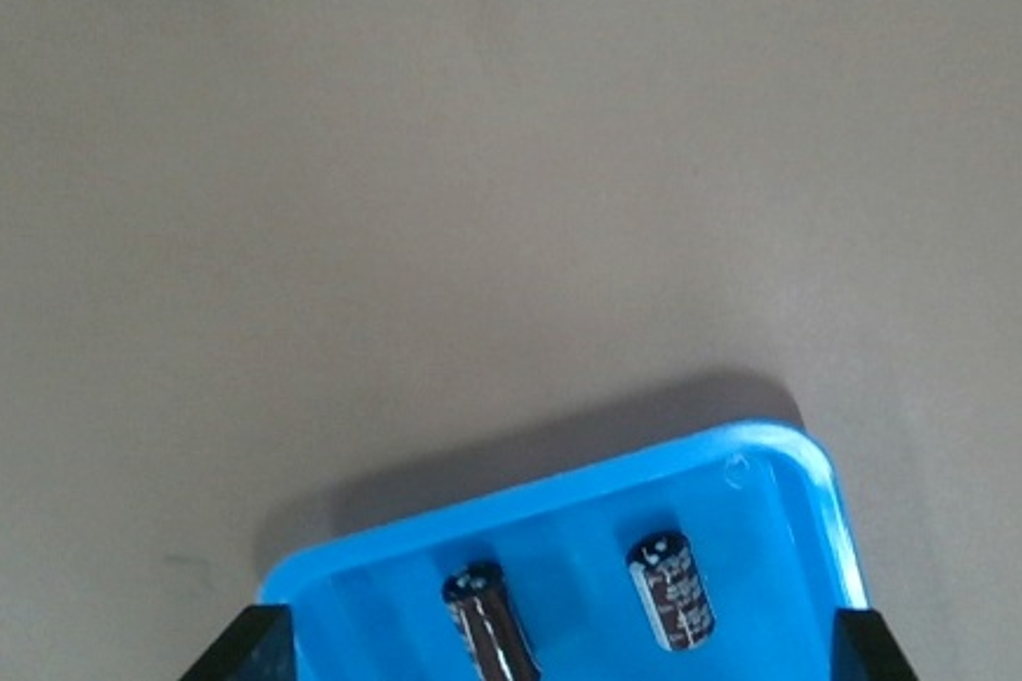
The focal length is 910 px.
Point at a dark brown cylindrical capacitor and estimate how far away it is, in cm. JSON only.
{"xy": [475, 595], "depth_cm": 40.2}
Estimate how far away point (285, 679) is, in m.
0.15
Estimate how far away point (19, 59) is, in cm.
35.4
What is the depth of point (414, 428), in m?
0.41
